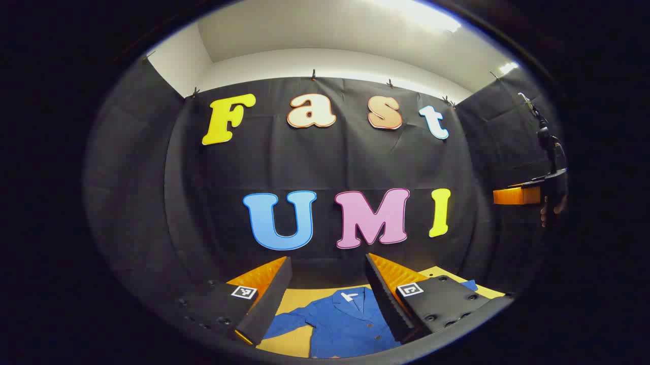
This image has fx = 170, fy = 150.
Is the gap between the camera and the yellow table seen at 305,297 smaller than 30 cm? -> No
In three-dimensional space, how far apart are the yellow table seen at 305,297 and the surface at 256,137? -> I'd say 88.5 cm.
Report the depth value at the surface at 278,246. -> I'd say 67.1 cm.
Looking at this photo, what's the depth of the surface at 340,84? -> Somewhere near 70.0 cm.
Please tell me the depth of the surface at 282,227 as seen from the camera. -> It's roughly 67.4 cm from the lens.
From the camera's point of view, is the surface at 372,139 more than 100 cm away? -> No
